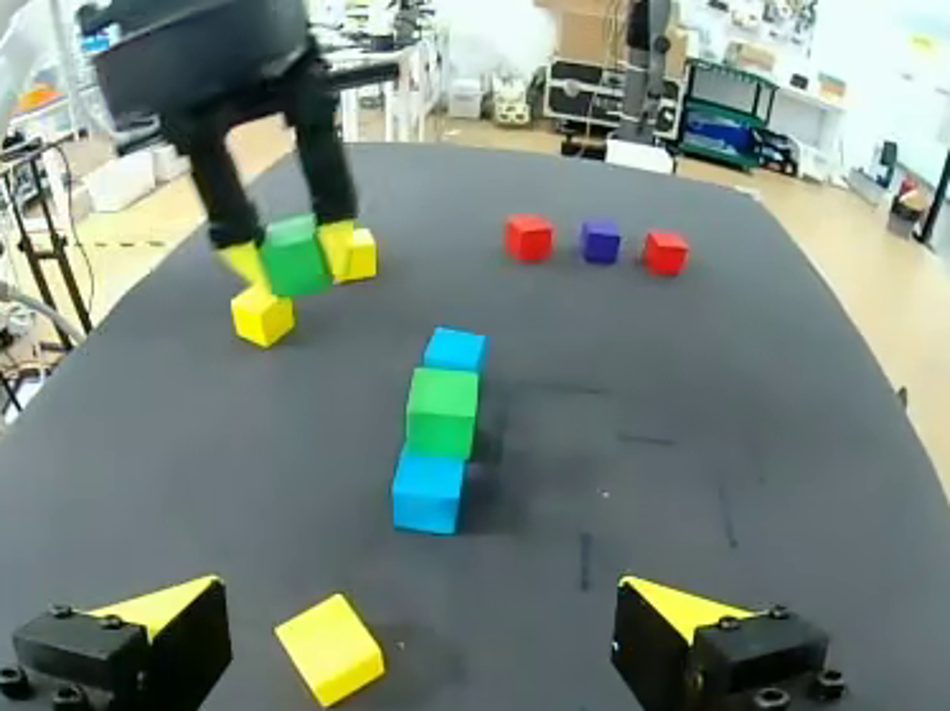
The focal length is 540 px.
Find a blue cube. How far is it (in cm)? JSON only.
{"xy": [428, 491], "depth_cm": 23.6}
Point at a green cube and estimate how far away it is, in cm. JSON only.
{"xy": [443, 397], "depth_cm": 23.8}
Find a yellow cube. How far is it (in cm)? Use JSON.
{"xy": [331, 646], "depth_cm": 18.1}
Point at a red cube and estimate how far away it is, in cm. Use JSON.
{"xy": [529, 237], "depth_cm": 43.9}
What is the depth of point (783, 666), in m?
0.06
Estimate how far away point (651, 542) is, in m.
0.25
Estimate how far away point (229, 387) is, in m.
0.33
